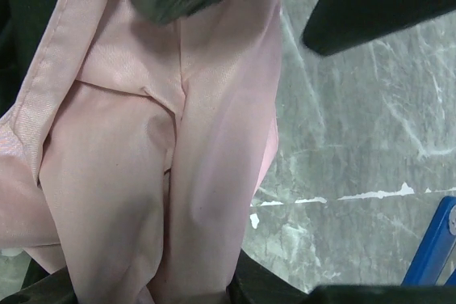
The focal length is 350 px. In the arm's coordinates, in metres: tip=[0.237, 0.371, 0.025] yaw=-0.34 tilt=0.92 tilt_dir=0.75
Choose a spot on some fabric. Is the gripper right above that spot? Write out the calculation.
Fabric: at (119, 163)
Spot straight below the gripper: (152, 228)
Gap right in the image: about -0.043 m
Gap up in the image: about 0.031 m
Image right, in the arm's axes = (cos(yaw), sin(yaw)) = (cos(-0.34), sin(-0.34)) = (0.943, -0.333)
Image up, in the arm's axes = (-sin(yaw), cos(yaw)) = (0.333, 0.943)
Move = gap right * image right + gap up * image up = -0.043 * (0.943, -0.333) + 0.031 * (0.333, 0.943) = (-0.030, 0.044) m
Goal = tip + move = (0.237, 0.371) + (-0.030, 0.044) = (0.207, 0.415) m
Length of the move = sqrt((-0.030)^2 + 0.044^2) = 0.053 m
Lined up (within 0.02 m)? 0.053 >= 0.02, so no
